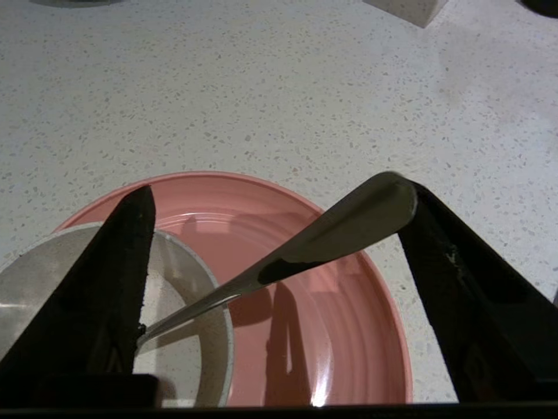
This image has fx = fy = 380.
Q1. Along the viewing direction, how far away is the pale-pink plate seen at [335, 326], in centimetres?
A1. 20.2

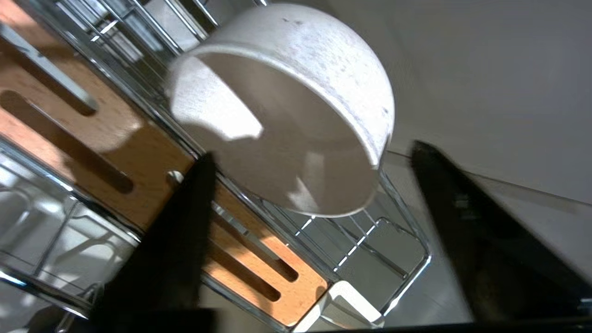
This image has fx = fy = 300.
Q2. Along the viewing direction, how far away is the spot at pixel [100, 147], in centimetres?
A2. 14.0

